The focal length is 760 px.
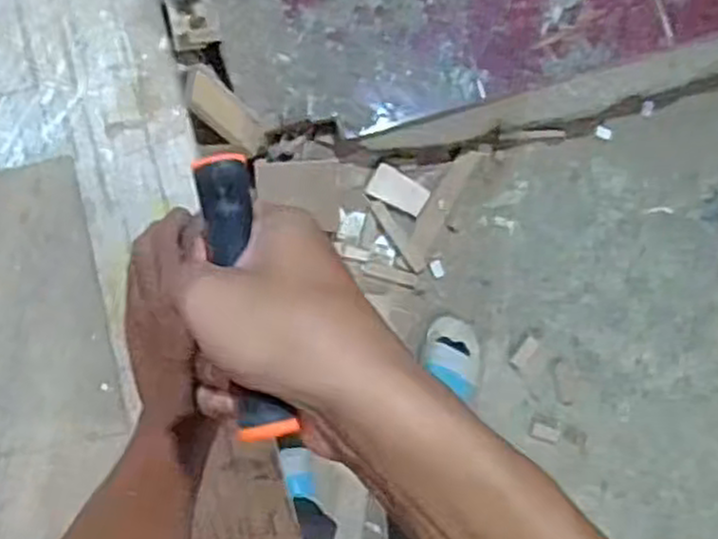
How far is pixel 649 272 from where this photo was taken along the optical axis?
4.189 ft

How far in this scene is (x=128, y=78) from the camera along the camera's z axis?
559 millimetres

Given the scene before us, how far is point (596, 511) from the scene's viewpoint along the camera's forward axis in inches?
49.21

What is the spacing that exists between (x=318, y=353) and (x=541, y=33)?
3.362 feet

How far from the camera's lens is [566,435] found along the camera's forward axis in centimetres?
125.8

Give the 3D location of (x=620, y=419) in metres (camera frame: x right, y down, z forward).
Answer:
(0.439, 0.253, 1.273)

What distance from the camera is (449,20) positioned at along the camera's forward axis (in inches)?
45.29

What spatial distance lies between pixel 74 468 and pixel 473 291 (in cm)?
83.4

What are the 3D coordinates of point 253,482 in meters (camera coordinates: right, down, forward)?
(-0.079, 0.160, 0.560)

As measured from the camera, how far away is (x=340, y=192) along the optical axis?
1233 millimetres

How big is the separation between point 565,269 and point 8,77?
3.094 ft

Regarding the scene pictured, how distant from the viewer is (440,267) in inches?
49.41

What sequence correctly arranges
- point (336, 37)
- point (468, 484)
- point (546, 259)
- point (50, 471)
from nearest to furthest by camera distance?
point (468, 484) < point (50, 471) < point (336, 37) < point (546, 259)

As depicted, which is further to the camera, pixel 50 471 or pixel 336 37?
pixel 336 37

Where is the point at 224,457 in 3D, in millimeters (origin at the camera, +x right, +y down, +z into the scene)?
(-100, 140, 556)

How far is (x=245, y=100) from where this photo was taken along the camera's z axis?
3.723 feet

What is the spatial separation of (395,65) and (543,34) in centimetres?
22.6

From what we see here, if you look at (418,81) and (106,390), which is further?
(418,81)

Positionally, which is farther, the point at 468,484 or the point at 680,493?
the point at 680,493

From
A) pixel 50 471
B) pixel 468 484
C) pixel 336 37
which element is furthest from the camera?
pixel 336 37

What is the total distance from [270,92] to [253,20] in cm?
10.7

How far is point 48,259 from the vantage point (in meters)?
0.543

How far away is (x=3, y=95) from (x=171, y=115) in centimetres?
12.0
